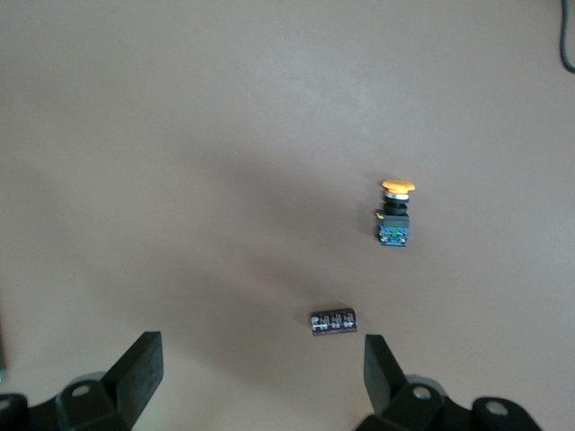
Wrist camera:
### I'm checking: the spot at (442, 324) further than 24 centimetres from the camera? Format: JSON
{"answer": true}

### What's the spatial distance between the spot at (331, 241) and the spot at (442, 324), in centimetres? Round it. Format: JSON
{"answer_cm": 20}

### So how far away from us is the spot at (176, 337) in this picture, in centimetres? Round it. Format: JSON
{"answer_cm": 52}

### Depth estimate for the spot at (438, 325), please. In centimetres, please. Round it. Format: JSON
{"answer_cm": 49}

